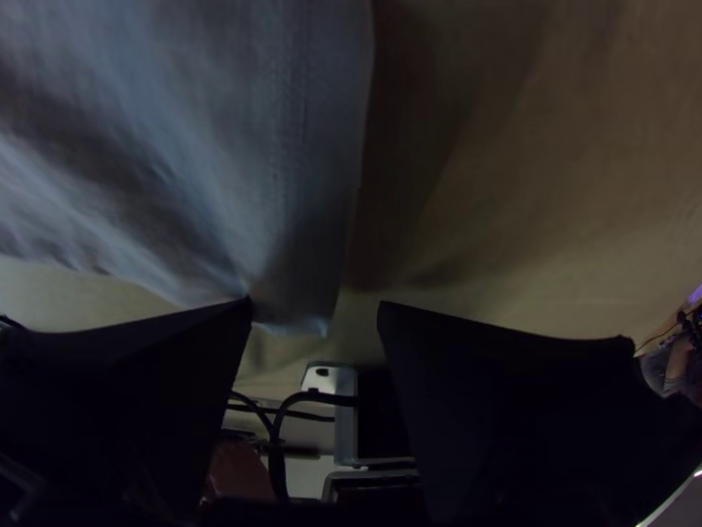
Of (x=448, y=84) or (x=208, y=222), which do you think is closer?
(x=448, y=84)

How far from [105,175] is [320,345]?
0.401ft

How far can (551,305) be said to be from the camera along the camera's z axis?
0.14 meters

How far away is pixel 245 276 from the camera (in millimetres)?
109

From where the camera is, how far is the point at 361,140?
0.07m

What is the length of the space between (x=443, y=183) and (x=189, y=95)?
0.217ft

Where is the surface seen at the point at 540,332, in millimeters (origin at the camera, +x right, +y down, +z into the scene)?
(110, 42, 170)

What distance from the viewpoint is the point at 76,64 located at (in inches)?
1.95

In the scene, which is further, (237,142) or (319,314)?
(319,314)

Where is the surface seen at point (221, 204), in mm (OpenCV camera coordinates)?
(-35, -16, 85)

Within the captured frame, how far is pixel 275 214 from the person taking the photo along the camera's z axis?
0.09 meters

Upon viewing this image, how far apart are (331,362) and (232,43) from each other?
0.533ft

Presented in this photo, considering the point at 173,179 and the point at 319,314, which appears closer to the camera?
the point at 173,179

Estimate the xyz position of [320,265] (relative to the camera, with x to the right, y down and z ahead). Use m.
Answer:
(-0.009, 0.001, 0.104)

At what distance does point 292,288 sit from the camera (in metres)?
0.11

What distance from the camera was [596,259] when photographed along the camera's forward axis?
117mm

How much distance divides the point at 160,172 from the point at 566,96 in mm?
109

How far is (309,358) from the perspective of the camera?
0.18m

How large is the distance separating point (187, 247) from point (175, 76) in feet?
0.19

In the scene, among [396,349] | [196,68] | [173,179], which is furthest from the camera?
[396,349]

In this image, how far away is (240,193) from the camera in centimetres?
8.2

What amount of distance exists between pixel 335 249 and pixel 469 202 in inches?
1.62

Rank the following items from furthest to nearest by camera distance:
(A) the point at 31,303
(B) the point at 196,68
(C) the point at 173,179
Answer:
(A) the point at 31,303, (C) the point at 173,179, (B) the point at 196,68
